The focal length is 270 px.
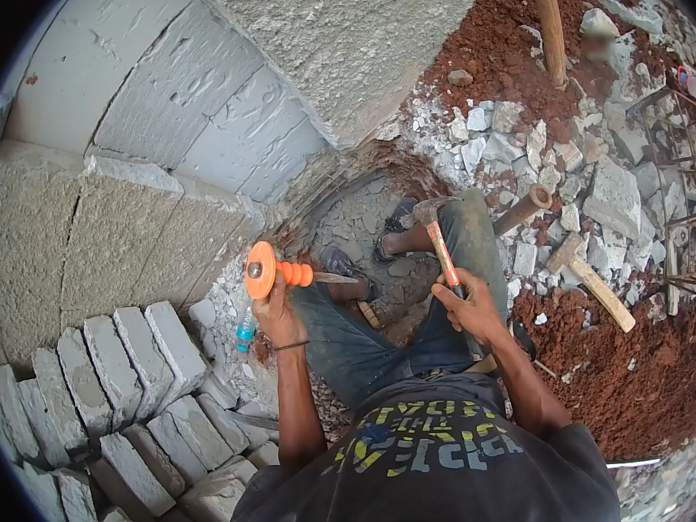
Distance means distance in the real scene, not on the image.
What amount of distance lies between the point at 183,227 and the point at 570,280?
822mm

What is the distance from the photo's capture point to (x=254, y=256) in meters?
0.356

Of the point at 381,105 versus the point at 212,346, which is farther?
the point at 212,346

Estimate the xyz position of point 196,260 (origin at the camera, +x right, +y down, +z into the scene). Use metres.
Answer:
(-0.371, -0.003, 0.578)

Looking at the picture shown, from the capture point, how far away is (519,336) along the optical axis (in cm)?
47.8

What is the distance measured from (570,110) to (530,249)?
1.157 feet

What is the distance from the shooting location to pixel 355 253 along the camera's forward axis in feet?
3.321

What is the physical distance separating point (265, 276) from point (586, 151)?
26.26 inches

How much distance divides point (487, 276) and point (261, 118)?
552 millimetres

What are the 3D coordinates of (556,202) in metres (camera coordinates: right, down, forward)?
(0.432, -0.129, 0.424)

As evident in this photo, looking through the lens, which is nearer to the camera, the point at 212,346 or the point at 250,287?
the point at 250,287

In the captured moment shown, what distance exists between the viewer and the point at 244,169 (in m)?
0.573

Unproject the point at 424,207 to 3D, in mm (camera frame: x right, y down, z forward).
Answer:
(124, -89, 423)

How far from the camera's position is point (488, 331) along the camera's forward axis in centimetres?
33.1

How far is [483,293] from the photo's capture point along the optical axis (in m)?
0.351

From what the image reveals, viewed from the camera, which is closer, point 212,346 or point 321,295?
point 321,295

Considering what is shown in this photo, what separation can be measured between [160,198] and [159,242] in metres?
0.115

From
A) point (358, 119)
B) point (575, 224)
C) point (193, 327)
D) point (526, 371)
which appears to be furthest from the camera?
point (193, 327)

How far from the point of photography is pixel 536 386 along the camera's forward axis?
29.1 cm

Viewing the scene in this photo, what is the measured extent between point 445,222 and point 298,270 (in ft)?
1.075

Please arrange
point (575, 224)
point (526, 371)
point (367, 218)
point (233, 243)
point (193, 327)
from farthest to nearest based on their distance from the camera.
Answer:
point (367, 218) → point (193, 327) → point (233, 243) → point (575, 224) → point (526, 371)

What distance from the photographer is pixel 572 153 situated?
1.276 ft

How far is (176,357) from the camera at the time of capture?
0.490 meters
